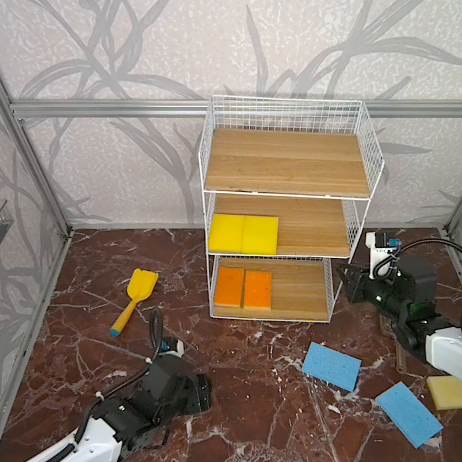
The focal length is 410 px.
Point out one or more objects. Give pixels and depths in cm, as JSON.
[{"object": "beige orange scrub sponge", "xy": [227, 290], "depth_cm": 106.0}, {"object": "yellow toy shovel", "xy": [140, 287], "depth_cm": 109.0}]
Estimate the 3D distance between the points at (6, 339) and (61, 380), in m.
0.193
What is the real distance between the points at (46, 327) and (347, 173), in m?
0.807
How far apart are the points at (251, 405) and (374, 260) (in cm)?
41.2
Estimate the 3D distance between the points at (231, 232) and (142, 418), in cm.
39.5
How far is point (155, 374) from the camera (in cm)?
64.4
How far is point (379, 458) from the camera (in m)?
0.824
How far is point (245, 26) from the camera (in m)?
0.852
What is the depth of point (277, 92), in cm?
96.0
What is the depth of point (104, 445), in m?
0.550
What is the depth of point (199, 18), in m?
0.838
